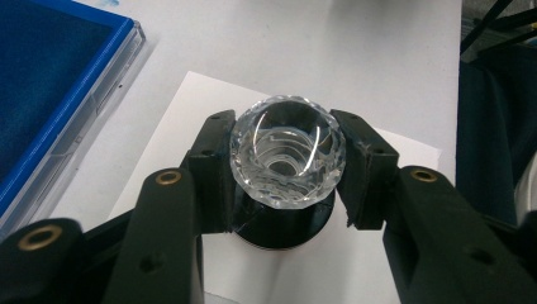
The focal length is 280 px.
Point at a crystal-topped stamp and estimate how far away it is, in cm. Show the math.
Location: (288, 157)
Edge pixels: (229, 153), (345, 153)
Size in the image = 345 - 229 = 116 px
Physical size: about 3.7 cm
Depth = focal length * physical size / size in the image = 280 * 3.7 / 116 = 8.9 cm
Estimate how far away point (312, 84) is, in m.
0.163
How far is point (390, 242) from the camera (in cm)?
7.6
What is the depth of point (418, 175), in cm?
7.6
